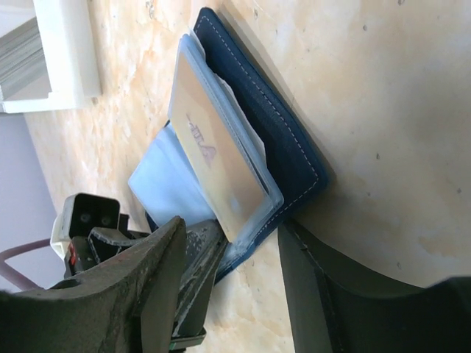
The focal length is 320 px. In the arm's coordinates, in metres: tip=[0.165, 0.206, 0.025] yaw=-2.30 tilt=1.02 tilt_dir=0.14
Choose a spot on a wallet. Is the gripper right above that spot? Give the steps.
Wallet: at (296, 167)
Where the gripper would land: (268, 211)
Gap right in the picture ≈ 0.022 m
Gap up in the picture ≈ 0.029 m
Picture right, in the arm's axes = (cos(yaw), sin(yaw)) = (cos(-2.30), sin(-2.30)) = (-0.666, -0.746)
Picture up, in the arm's axes = (-sin(yaw), cos(yaw)) = (0.746, -0.666)
Move = gap right × picture right + gap up × picture up = 0.022 × (-0.666, -0.746) + 0.029 × (0.746, -0.666) = (0.007, -0.036) m
New position = tip + move = (0.165, 0.206) + (0.007, -0.036) = (0.172, 0.170) m
Length of the move = √(0.007² + (-0.036)²) = 0.037 m
Lined up (within 0.02 m)? 0.037 ≥ 0.02, so no
